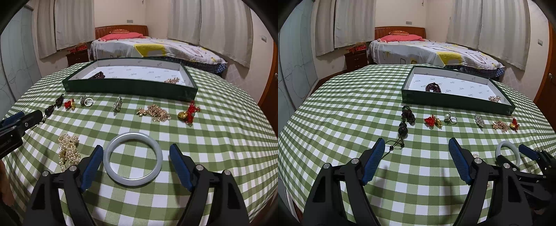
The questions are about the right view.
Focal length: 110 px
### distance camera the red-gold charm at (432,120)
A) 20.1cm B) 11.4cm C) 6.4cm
A

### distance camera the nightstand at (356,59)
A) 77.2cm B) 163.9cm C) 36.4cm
B

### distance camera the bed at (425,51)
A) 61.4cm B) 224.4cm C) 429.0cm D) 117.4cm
A

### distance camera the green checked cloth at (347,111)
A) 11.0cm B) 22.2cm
B

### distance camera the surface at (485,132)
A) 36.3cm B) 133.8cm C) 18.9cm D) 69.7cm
C

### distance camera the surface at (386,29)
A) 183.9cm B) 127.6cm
A

